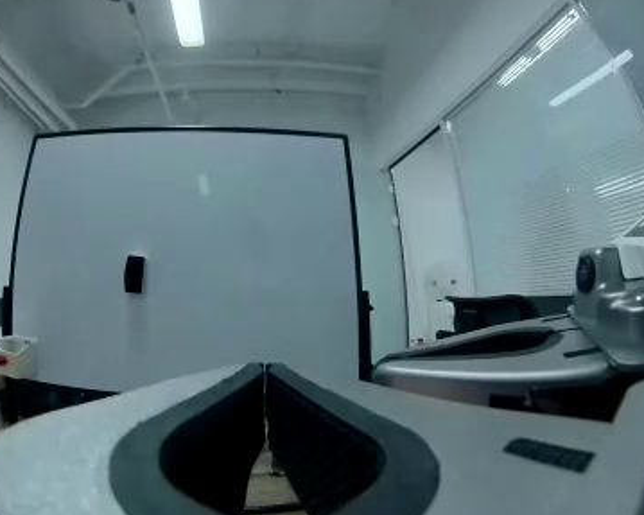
Q1. whether the spot at pixel (483, 27) is farther from the viewer than the spot at pixel (490, 366)
A1. Yes

Q2. What's the z-distance of the spot at pixel (201, 22) from the camera? Answer in a sentence.
A2. The camera is 50.1 inches from the spot at pixel (201, 22).

Q3. I'd like the distance from the camera to the spot at pixel (121, 250). Answer in a sentence.
A3. It's about 26.1 inches away.

